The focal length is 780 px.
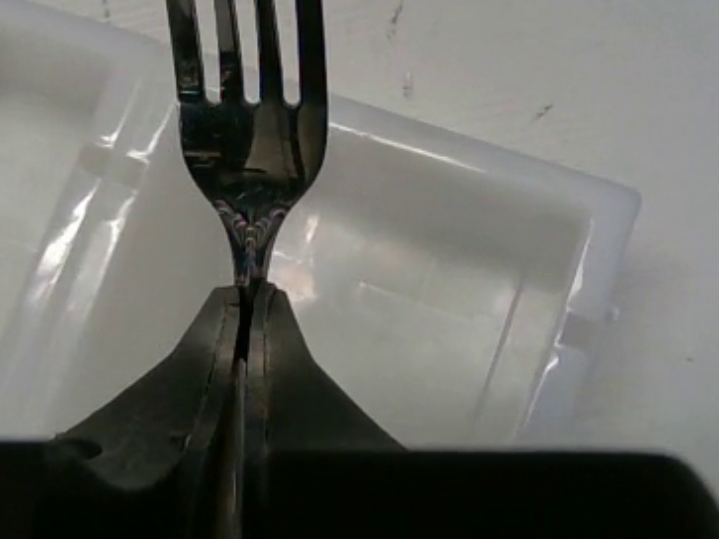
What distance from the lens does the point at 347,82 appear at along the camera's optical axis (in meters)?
0.268

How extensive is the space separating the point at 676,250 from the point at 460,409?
0.279 feet

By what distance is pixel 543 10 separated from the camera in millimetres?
267

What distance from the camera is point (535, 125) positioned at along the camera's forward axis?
26.2cm

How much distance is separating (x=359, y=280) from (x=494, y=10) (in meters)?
0.104

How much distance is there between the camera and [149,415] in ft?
0.282

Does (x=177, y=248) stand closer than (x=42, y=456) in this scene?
No

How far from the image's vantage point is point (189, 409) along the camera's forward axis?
0.088 metres

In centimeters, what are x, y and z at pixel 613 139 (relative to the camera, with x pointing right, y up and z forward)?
(8.3, 4.3, 26.1)

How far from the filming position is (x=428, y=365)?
0.253 metres

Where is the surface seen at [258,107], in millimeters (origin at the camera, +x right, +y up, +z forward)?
(-18, 29, 138)

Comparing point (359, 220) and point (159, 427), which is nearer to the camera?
point (159, 427)

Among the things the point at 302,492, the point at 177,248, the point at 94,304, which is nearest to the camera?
the point at 302,492

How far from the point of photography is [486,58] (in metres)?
0.266

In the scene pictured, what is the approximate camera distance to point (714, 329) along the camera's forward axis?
25.2cm

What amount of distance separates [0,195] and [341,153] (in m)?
0.149

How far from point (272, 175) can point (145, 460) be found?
0.077 m

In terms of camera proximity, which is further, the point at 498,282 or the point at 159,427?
the point at 498,282

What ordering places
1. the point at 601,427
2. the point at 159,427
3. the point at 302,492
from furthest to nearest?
the point at 601,427 > the point at 159,427 > the point at 302,492

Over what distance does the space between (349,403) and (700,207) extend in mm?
201

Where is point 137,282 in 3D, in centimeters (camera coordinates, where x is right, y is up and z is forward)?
(-5.8, -0.3, 19.7)

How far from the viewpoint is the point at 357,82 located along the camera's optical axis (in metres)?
0.267
